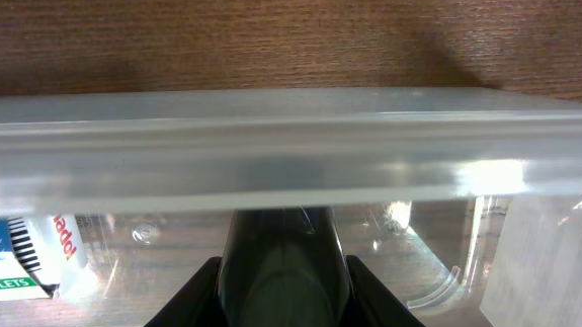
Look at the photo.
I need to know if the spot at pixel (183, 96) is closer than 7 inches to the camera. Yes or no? Yes.
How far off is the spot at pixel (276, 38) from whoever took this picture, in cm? 12
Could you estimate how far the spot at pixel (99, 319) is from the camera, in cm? 16
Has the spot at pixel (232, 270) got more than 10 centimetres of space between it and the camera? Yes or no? No.
